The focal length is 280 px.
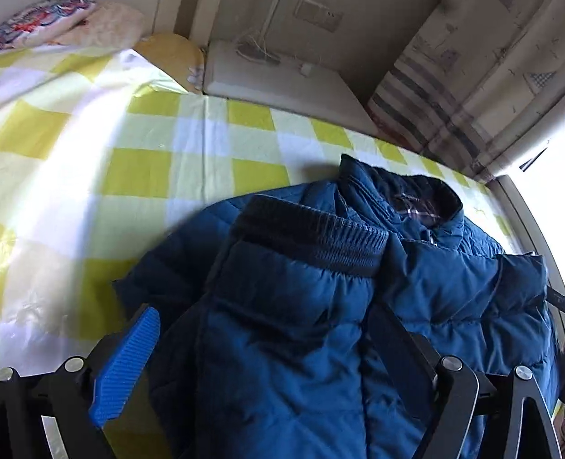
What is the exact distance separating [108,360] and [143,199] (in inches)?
6.32

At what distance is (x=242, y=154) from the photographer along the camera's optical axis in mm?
272

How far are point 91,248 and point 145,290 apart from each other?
5.8 centimetres

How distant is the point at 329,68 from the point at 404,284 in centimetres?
105.5

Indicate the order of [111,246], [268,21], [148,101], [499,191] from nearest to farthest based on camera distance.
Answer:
[111,246] < [148,101] < [499,191] < [268,21]

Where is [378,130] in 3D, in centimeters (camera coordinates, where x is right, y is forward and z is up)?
(32.6, 86.2, 33.1)

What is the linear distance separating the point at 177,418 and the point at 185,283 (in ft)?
0.271

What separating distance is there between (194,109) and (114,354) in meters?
0.282

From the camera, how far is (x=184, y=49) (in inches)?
26.57

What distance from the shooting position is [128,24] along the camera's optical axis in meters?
0.548

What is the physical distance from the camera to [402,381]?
7.9 cm

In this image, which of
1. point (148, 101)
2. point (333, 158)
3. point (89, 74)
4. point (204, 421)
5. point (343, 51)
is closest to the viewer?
point (204, 421)

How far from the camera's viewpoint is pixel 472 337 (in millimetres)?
215

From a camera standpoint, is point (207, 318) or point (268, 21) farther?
point (268, 21)

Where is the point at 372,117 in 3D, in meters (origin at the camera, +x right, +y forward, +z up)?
(0.311, 0.865, 0.380)

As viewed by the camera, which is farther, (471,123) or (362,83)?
(362,83)

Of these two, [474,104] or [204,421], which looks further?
[474,104]

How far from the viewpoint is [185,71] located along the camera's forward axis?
62.1 centimetres

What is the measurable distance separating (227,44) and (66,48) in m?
0.714

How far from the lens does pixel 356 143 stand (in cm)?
37.7

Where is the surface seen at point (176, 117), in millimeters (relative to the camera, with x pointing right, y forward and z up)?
(-112, 269, 121)

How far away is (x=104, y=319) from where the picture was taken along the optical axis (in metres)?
0.144

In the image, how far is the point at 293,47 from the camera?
0.880 metres
